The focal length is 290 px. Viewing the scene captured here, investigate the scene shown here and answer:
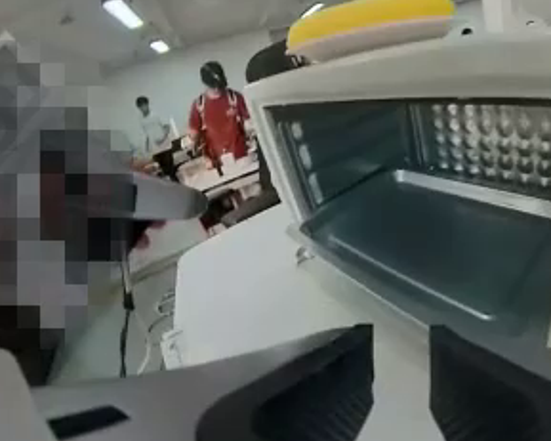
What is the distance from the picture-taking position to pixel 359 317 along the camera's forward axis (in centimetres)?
30.5

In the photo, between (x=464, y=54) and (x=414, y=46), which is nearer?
(x=464, y=54)

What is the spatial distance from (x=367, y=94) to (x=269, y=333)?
0.29m

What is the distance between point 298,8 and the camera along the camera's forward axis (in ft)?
14.73

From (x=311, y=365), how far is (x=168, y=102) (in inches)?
237.46

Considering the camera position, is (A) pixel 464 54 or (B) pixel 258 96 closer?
(A) pixel 464 54

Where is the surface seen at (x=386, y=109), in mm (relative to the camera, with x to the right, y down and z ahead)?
(161, -172, 399)

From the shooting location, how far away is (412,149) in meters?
0.44

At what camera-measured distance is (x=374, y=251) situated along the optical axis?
0.30 metres

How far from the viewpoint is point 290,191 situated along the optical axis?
1.252ft

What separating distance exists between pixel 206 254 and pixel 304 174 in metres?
0.32

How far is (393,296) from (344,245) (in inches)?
5.03

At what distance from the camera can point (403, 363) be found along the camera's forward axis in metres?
0.24

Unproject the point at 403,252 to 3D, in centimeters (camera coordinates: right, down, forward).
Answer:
(13.1, 3.7, 28.3)

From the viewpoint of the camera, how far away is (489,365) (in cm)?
6.1

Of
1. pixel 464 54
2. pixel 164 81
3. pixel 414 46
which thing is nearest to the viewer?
pixel 464 54

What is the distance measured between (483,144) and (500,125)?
4.4cm

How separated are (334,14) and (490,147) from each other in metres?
0.28

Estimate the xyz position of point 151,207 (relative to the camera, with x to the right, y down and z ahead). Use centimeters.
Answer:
(-8.8, -0.8, 21.4)

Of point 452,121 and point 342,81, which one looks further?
point 452,121

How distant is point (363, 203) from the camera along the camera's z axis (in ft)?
1.31

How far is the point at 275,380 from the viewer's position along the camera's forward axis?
2.95 inches

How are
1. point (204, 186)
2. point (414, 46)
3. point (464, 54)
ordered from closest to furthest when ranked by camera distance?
point (464, 54), point (414, 46), point (204, 186)
